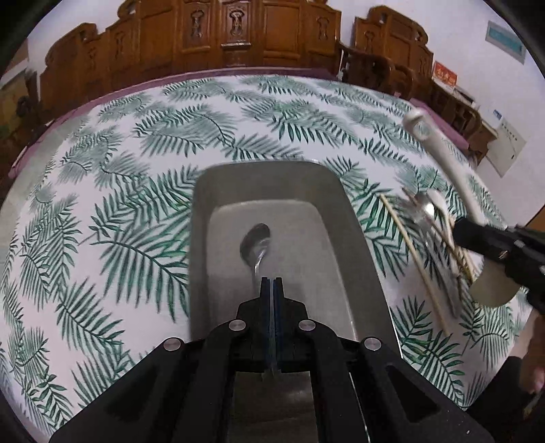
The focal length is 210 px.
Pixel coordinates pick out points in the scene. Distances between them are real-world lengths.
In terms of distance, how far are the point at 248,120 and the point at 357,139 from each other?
189 mm

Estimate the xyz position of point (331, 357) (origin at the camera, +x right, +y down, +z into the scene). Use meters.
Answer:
(0.020, 0.043, 0.060)

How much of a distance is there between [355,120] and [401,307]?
35.9 cm

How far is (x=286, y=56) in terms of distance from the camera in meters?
0.865

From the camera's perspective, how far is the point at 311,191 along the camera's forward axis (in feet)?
0.673

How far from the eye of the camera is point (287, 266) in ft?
0.590

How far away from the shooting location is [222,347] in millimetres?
67

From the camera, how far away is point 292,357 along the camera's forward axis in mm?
67

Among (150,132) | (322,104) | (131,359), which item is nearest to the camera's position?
(131,359)

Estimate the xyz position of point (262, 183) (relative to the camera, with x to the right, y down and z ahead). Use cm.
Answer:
(-0.9, -4.6, 19.6)

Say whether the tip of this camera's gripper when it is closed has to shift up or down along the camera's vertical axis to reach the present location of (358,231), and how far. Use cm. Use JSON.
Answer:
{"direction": "up", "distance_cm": 3.5}

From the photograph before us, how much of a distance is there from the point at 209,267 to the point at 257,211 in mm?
74

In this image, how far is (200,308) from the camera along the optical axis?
5.29 inches

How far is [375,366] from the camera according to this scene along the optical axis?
54 mm

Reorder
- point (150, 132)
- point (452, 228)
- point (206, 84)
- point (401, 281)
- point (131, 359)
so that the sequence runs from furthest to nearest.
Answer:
point (206, 84), point (150, 132), point (452, 228), point (401, 281), point (131, 359)

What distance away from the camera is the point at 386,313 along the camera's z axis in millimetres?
117

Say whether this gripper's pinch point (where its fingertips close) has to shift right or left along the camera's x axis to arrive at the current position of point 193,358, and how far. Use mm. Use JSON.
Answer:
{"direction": "left", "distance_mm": 31}

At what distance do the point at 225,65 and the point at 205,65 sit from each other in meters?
0.113

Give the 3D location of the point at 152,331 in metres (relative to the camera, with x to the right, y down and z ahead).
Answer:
(-0.100, 0.083, 0.140)

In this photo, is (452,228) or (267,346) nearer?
(267,346)

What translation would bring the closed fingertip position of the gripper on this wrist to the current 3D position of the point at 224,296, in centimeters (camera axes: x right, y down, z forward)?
(-3.8, 1.7, 3.0)

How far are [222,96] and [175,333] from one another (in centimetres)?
44.0

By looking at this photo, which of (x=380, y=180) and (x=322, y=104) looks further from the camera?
(x=322, y=104)

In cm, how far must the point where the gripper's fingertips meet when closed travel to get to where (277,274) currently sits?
4.5

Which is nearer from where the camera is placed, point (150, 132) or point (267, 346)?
point (267, 346)

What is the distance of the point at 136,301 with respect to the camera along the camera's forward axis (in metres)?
0.151

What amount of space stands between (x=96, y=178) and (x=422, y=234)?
466 mm
